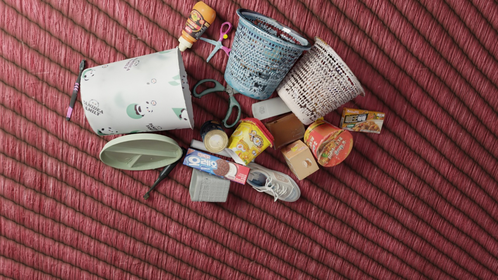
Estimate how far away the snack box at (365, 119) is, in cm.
124.3
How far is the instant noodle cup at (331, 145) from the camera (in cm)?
117.9
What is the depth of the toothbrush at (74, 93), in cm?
101.8
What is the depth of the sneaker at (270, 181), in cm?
121.1
